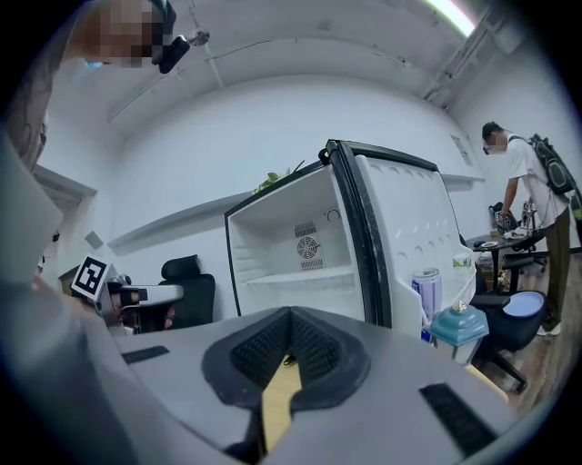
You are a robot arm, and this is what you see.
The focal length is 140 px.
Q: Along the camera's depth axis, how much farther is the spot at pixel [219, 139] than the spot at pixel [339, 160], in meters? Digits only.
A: 0.698
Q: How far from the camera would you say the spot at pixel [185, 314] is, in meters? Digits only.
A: 0.708
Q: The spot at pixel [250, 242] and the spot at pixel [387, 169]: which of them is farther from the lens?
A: spot at pixel [250, 242]
